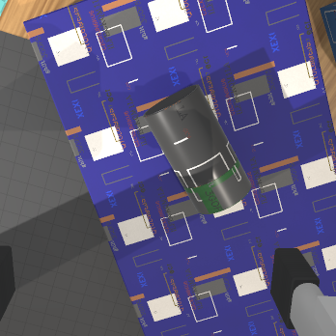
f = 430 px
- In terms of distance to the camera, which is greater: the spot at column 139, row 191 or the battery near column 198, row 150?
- the spot at column 139, row 191
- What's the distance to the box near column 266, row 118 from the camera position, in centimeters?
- 24.4 centimeters
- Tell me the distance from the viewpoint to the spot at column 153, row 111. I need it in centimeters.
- 21.7 centimeters
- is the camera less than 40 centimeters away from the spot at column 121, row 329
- yep
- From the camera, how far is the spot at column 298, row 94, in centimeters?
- 24.2 centimeters
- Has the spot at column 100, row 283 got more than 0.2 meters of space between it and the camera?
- yep
